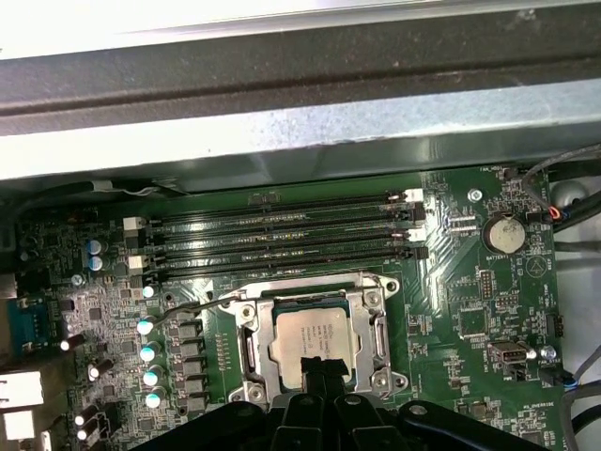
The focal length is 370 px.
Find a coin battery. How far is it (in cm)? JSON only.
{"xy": [502, 232], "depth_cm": 20.4}
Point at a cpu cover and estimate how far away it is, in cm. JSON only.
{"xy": [252, 331], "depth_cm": 20.7}
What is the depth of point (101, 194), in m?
0.192
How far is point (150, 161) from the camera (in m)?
0.061
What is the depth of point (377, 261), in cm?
20.9
